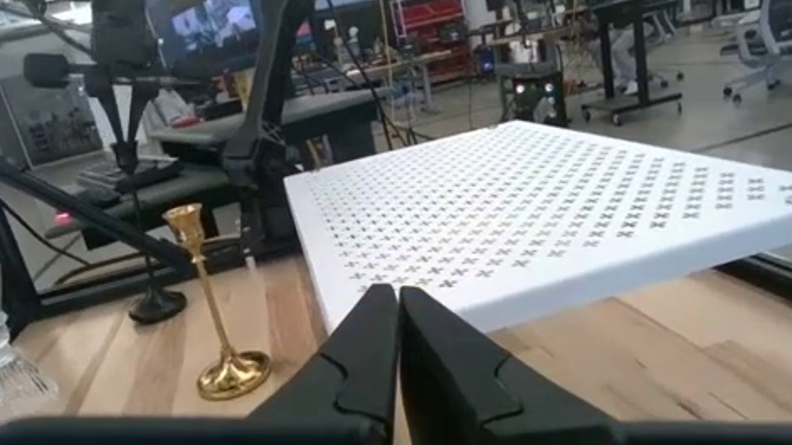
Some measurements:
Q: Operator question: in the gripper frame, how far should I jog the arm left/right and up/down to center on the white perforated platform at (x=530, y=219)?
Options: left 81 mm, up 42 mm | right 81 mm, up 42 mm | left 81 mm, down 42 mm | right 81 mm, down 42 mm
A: right 81 mm, down 42 mm
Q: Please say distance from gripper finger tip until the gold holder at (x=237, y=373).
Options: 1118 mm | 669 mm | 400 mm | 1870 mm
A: 400 mm
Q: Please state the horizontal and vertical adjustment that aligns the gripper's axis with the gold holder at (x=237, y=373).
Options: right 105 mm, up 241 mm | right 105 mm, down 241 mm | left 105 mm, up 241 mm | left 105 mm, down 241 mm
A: left 105 mm, down 241 mm
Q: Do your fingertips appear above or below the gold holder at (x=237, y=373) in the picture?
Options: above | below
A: above
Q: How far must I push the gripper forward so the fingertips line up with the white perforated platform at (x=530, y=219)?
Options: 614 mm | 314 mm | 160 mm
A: 160 mm
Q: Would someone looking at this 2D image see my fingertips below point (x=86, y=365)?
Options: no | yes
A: no
